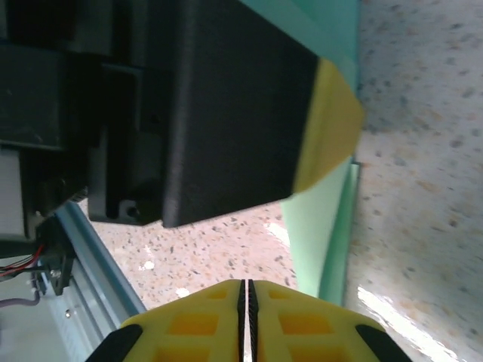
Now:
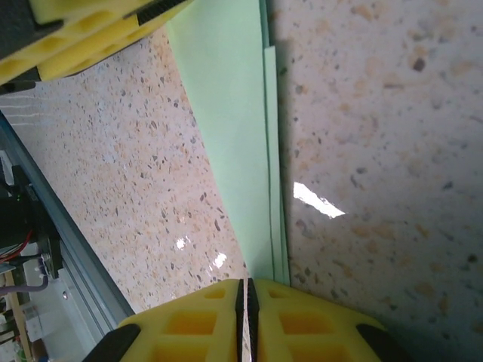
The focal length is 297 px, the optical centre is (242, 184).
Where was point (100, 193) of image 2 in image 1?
[154, 230]
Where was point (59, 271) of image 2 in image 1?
[65, 288]
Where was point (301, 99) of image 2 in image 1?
[375, 219]
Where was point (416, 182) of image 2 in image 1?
[443, 284]
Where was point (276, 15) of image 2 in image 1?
[366, 166]
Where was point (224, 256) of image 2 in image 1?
hidden
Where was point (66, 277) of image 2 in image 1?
[72, 295]
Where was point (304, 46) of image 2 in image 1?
[383, 190]
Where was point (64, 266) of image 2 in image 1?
[71, 284]
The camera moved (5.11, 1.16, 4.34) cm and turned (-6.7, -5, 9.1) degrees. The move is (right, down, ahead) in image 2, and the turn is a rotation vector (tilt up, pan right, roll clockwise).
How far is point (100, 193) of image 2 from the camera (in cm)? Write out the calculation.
In image 1: (154, 230)
Lens distortion: small
With the camera's turn undone = (154, 230) rotated by (6.7, 5, -9.1) degrees = (188, 205)
Shift in x = 188 - 100 = 88 px
Pixels from centre = 188 - 242 = -54 px
Depth = (focal length * move right - pixels from centre * move ahead) / shift = (297 * 5.11 - (-54) * 4.34) / 88 = (1517.67 - (-234.36)) / 88 = 1752.03 / 88 = 19.9 cm
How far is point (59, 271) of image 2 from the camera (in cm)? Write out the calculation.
In image 1: (65, 288)
Lens distortion: small
With the camera's turn undone = (65, 288) rotated by (6.7, 5, -9.1) degrees = (118, 269)
Shift in x = 118 - 59 = 59 px
Pixels from centre = 118 - 242 = -124 px
Depth = (focal length * move right - pixels from centre * move ahead) / shift = (297 * 5.11 - (-124) * 4.34) / 59 = (1517.67 - (-538.16)) / 59 = 2055.83 / 59 = 34.8 cm
